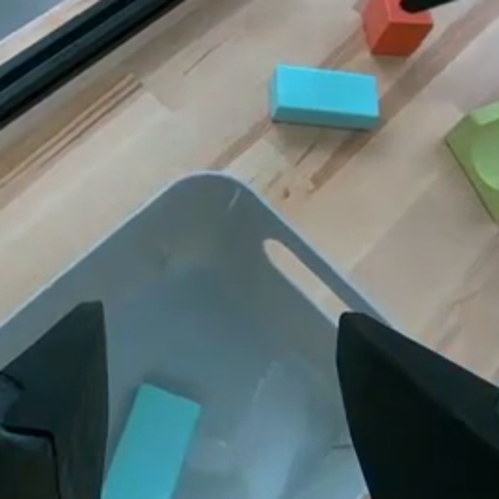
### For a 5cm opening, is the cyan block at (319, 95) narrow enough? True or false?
true

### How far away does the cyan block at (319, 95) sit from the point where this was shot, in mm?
344

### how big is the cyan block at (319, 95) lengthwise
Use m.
0.064

